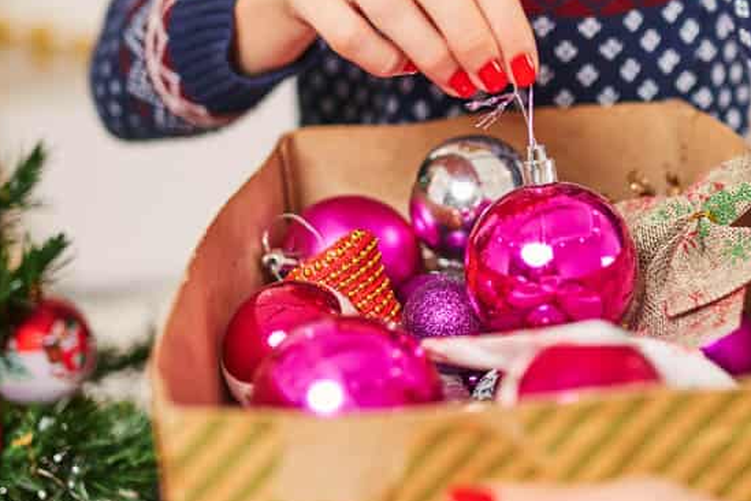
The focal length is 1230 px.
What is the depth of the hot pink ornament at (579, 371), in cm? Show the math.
Opposite edges: (516, 383), (654, 366)
Physical span ≈ 4.2 cm
Span in the image = sqrt((654 - 516)^2 + (383 - 366)^2) = 139 px
Depth = focal length * physical span / span in the image = 1230 * 4.2 / 139 = 37.2 cm
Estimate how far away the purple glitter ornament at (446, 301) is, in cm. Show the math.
Opposite edges: (402, 325), (481, 325)
Physical span ≈ 3.4 cm
Span in the image = 481 - 402 = 79 px
Depth = focal length * physical span / span in the image = 1230 * 3.4 / 79 = 52.9 cm
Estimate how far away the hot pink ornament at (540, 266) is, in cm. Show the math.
Opposite edges: (464, 257), (636, 257)
Physical span ≈ 6.6 cm
Span in the image = 636 - 464 = 172 px
Depth = focal length * physical span / span in the image = 1230 * 6.6 / 172 = 47.2 cm
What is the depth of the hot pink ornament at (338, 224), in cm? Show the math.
Opposite edges: (286, 218), (422, 262)
Physical span ≈ 7.0 cm
Span in the image = sqrt((422 - 286)^2 + (262 - 218)^2) = 143 px
Depth = focal length * physical span / span in the image = 1230 * 7.0 / 143 = 60.2 cm
